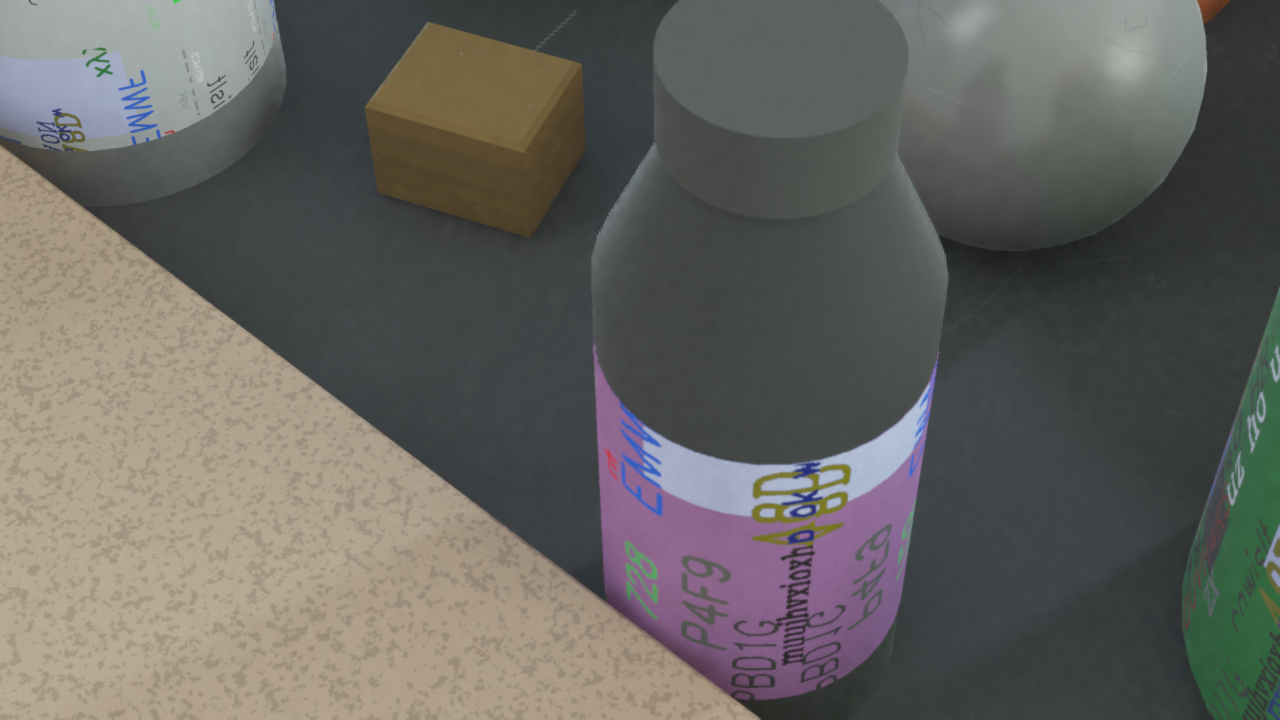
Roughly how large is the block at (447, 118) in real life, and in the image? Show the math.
Physical span ≈ 4.3 cm
Edges: (373, 96), (579, 158)
Apparent span = √((579 - 373)² + (158 - 96)²) = 215 px
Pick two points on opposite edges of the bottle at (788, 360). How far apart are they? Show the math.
Physical span ≈ 4.5 cm
Edges: (594, 360), (937, 360)
Apparent span = 937 - 594 = 343 px
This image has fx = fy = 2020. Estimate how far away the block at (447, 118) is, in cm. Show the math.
Depth = focal length · physical span / apparent span = 2020 · 4.3 / 215 = 40.4 cm
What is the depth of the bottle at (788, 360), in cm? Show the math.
Depth = focal length · physical span / apparent span = 2020 · 4.5 / 343 = 26.5 cm
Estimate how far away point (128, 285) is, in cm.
34.3
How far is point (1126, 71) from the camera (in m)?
0.337
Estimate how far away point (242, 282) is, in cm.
38.1
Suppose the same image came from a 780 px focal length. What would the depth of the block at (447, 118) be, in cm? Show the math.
Depth = focal length · physical span / apparent span = 780 · 4.3 / 215 = 15.6 cm
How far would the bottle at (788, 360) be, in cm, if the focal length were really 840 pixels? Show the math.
Depth = focal length · physical span / apparent span = 840 · 4.5 / 343 = 11.0 cm
